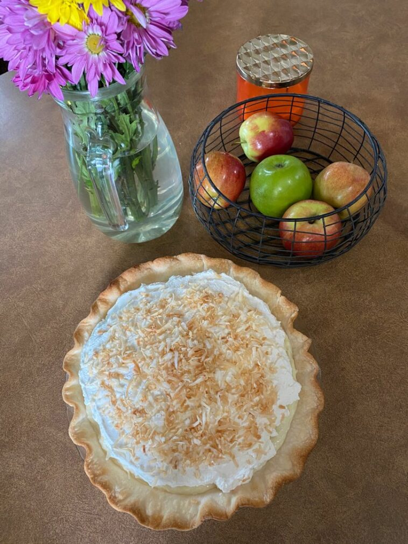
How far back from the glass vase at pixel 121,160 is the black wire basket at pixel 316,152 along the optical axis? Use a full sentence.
Subtracting the depth of the glass vase at pixel 121,160 from that of the black wire basket at pixel 316,152 gives 185 mm.
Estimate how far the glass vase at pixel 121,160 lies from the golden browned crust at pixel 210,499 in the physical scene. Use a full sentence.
Taking depth into account, the golden browned crust at pixel 210,499 and the glass vase at pixel 121,160 are 339 mm apart.
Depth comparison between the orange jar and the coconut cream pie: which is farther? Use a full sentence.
Between the orange jar and the coconut cream pie, the one lying at greater depth is the orange jar.
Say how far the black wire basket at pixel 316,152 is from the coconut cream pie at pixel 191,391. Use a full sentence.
The direct distance between the black wire basket at pixel 316,152 and the coconut cream pie at pixel 191,391 works out to 378 mm.
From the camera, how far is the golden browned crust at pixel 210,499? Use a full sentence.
Seen from the camera, the golden browned crust at pixel 210,499 lies at a depth of 602 mm.
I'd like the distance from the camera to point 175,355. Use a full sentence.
Point 175,355 appears at a camera distance of 635 mm.
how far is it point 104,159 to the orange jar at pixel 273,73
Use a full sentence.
The estimated distance from the orange jar at pixel 273,73 to point 104,159 is 274 mm.
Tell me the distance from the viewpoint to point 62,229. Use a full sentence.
The depth of point 62,229 is 806 mm.
